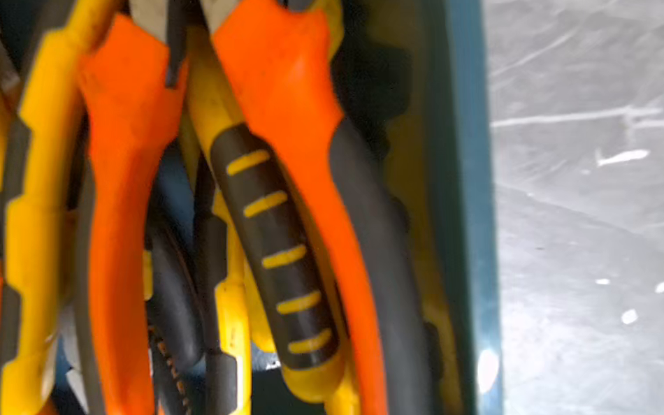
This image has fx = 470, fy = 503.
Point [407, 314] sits 0.093 m from the camera.
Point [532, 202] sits 0.162 m from the camera.
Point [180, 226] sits 0.140 m from the camera.
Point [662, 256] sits 0.171 m from the camera.
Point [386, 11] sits 0.107 m from the camera.
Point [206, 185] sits 0.120 m from the camera.
